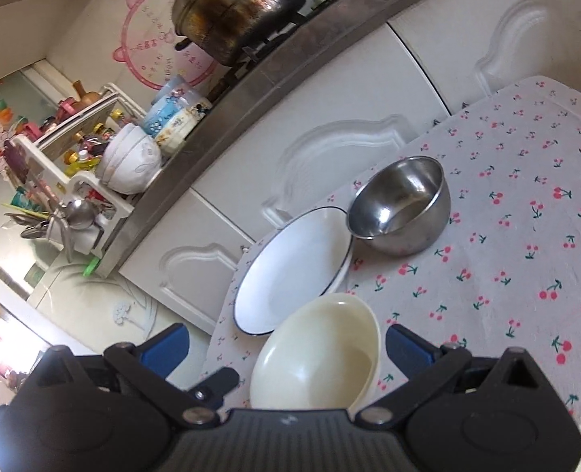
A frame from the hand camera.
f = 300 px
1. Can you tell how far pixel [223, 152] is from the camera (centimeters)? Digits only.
42.3
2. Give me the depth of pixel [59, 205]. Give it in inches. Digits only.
19.0
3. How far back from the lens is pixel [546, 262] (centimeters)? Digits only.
13.9
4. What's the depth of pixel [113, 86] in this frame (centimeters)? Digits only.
70.4
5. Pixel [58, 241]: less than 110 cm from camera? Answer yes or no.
Yes
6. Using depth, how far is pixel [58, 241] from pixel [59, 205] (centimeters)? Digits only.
9.6
